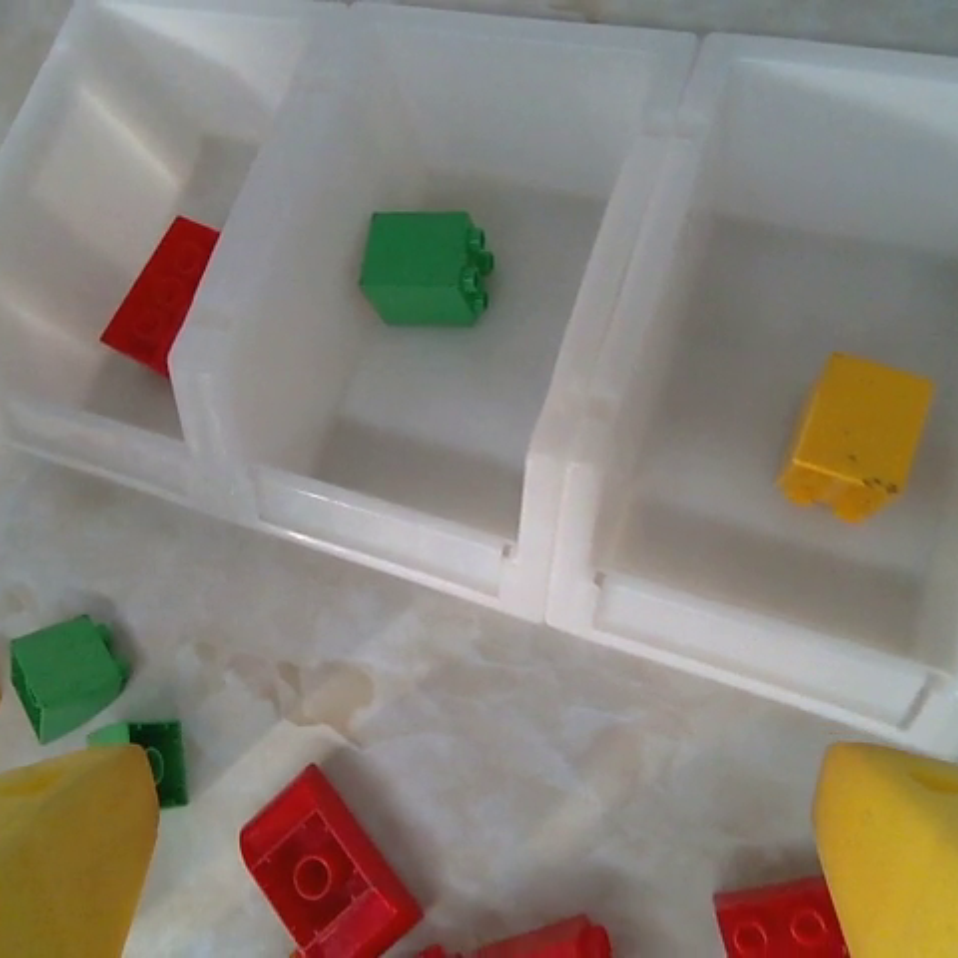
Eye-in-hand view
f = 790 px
Q: Knock the small green lego near [426, 268] into the green brick near [158, 739]: which way does the green brick near [158, 739] go on camera, left or right?
A: left
Q: If we want the small green lego near [426, 268] and the green brick near [158, 739] less likely to touch, which way should the small green lego near [426, 268] be nudged sideways in the picture, right or left?
A: right
